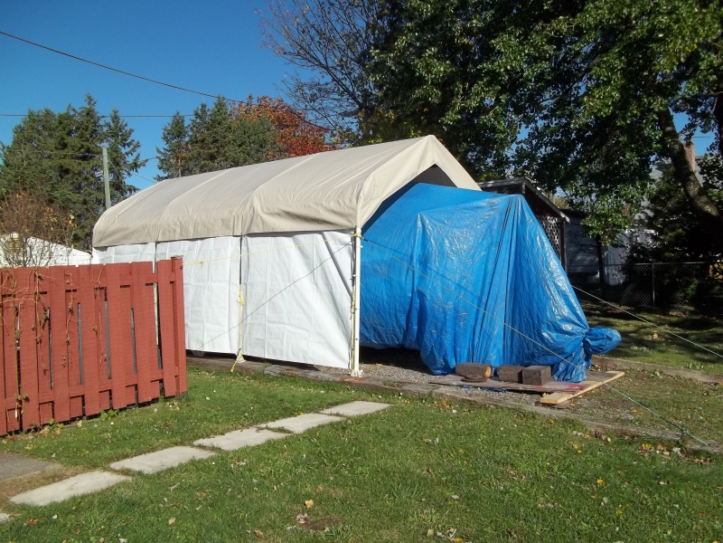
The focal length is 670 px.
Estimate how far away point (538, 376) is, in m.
6.82
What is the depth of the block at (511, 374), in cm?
702.4
